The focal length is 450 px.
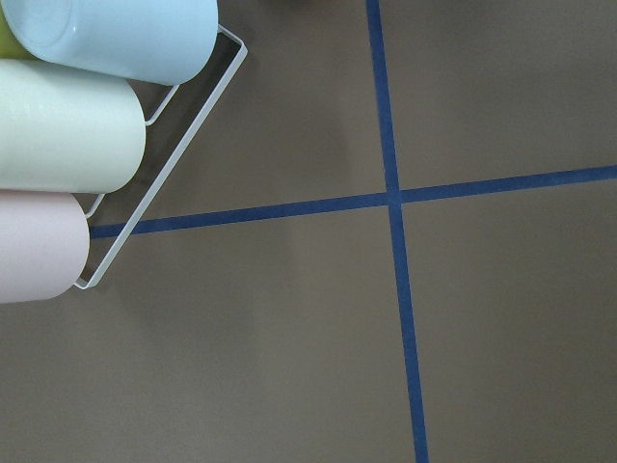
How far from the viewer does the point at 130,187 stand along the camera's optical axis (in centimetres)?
35.5

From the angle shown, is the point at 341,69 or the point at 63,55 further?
the point at 341,69

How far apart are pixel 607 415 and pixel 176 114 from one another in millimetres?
403

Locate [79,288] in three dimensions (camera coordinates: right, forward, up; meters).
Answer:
(-0.186, 0.363, -0.044)

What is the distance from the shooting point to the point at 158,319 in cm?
35.9

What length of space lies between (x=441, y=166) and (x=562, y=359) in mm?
173

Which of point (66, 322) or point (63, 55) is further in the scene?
point (66, 322)

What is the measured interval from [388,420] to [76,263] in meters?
0.252

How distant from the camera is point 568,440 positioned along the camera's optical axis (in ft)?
1.118

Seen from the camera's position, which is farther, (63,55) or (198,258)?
(198,258)

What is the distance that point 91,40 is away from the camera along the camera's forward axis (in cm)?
20.6

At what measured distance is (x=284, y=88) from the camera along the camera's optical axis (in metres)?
0.345

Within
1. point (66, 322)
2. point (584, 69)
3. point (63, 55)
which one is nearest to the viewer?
point (63, 55)

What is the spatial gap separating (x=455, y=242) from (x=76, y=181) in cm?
25.9

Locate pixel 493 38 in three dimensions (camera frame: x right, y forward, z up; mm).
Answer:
(137, 333, 146)

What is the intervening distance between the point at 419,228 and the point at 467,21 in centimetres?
15.8

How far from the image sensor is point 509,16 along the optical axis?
0.332 metres

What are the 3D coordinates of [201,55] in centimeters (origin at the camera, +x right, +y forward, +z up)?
(-6.1, 25.6, 10.2)

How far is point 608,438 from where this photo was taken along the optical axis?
0.339 meters

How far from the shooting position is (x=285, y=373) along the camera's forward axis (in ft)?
1.161

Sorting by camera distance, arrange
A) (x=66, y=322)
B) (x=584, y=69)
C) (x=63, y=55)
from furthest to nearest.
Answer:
(x=66, y=322) > (x=584, y=69) > (x=63, y=55)

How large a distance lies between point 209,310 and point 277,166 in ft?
0.412

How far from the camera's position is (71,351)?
36.5 cm
